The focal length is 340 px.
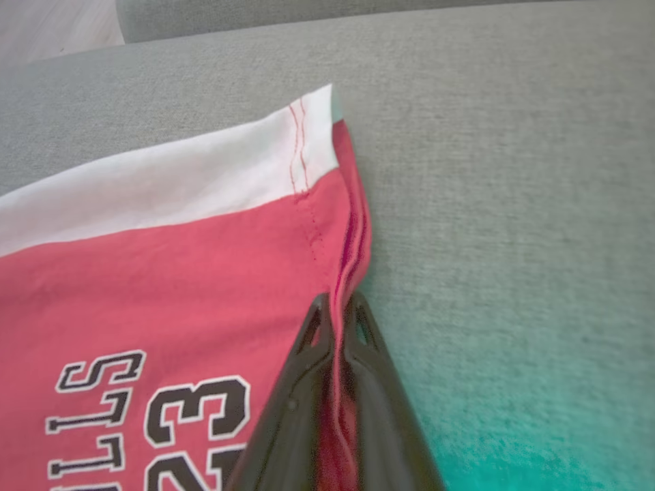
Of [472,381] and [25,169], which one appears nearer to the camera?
[472,381]

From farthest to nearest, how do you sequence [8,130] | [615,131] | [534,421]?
[8,130] → [615,131] → [534,421]

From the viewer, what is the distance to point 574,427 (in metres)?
0.093

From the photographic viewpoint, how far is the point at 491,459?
0.095 metres

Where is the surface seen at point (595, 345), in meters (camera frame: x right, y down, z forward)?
(0.082, 0.030, 0.100)

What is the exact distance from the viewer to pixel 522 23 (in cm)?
14.9

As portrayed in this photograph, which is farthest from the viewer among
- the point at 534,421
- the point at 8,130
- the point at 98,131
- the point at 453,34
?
the point at 8,130

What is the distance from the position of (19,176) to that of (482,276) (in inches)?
10.12

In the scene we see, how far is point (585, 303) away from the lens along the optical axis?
106 millimetres

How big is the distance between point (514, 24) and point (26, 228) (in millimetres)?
222

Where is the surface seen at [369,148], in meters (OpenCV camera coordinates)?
(0.018, -0.041, 0.145)

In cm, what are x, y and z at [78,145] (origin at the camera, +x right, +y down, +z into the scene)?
(-14.5, -5.8, 19.8)

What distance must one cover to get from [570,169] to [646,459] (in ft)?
0.310

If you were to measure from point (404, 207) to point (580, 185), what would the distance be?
2.51 inches

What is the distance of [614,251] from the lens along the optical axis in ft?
0.362

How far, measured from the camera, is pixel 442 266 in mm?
121

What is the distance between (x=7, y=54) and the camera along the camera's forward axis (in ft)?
3.635

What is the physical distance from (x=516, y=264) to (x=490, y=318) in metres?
0.021

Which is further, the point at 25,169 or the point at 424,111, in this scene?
the point at 25,169

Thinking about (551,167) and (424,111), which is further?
(424,111)

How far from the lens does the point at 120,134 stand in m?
0.188

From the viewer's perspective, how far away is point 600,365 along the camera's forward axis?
0.098 meters

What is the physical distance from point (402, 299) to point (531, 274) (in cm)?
4.4
